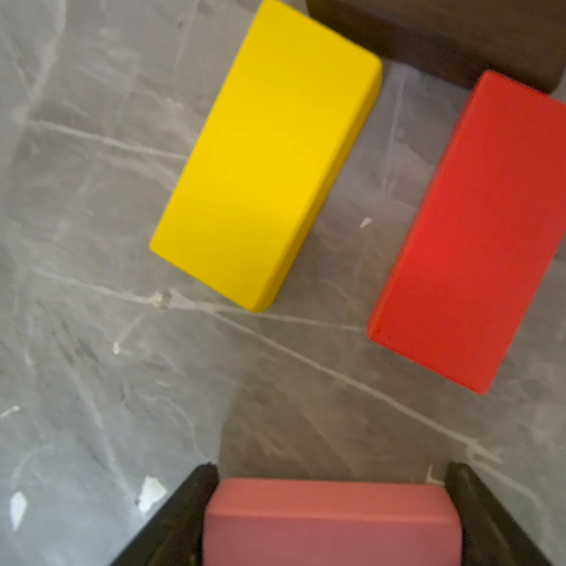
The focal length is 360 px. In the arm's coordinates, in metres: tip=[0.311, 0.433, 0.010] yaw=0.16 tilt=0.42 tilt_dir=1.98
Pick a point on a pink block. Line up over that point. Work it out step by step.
Pink block: at (330, 539)
Where the gripper would land: (325, 484)
Error right in the image ≈ 0.003 m
Error up in the image ≈ 0.002 m
Image right, in the arm's axes = (cos(yaw), sin(yaw)) = (cos(0.16), sin(0.16)) = (0.987, 0.159)
Image up, in the arm's axes = (-sin(yaw), cos(yaw)) = (-0.159, 0.987)
Move = error right · image right + error up · image up = 0.003 · (0.987, 0.159) + 0.002 · (-0.159, 0.987) = (0.003, 0.002) m
Target = tip + move = (0.311, 0.433) + (0.003, 0.002) = (0.314, 0.435) m
Length of the move = √(0.003² + 0.002²) = 0.004 m
Lined up already (within 0.02 m)? 0.004 < 0.02, so yes
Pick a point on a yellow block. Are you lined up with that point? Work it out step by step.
Yellow block: at (267, 153)
Where the gripper would land: (325, 484)
Error right in the image ≈ -0.011 m
Error up in the image ≈ 0.076 m
Image right, in the arm's axes = (cos(yaw), sin(yaw)) = (cos(0.16), sin(0.16)) = (0.987, 0.159)
Image up, in the arm's axes = (-sin(yaw), cos(yaw)) = (-0.159, 0.987)
Move = error right · image right + error up · image up = -0.011 · (0.987, 0.159) + 0.076 · (-0.159, 0.987) = (-0.023, 0.073) m
Target = tip + move = (0.311, 0.433) + (-0.023, 0.073) = (0.288, 0.506) m
Length of the move = √((-0.023)² + 0.073²) = 0.077 m
Lined up (within 0.02 m)? 0.077 ≥ 0.02, so no
